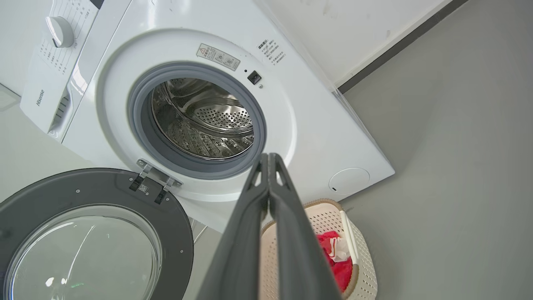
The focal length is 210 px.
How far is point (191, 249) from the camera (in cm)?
60.2
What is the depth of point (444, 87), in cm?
64.8
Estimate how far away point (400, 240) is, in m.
0.49
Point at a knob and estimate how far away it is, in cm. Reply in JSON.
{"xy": [58, 30], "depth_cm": 36.6}
